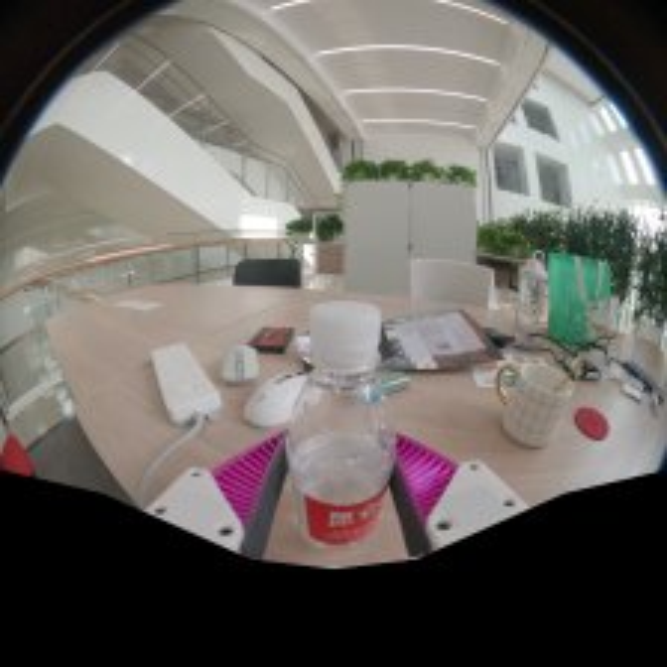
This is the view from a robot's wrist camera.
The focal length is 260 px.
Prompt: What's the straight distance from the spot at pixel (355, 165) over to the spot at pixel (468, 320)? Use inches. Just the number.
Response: 111.1

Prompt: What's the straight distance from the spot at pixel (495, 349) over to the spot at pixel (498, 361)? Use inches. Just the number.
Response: 1.4

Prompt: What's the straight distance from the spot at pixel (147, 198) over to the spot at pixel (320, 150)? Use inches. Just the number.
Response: 179.3

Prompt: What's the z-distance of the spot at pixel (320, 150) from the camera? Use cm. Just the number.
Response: 521.7

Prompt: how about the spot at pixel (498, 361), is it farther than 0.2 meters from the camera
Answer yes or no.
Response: yes

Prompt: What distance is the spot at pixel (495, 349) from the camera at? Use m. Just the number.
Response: 0.429

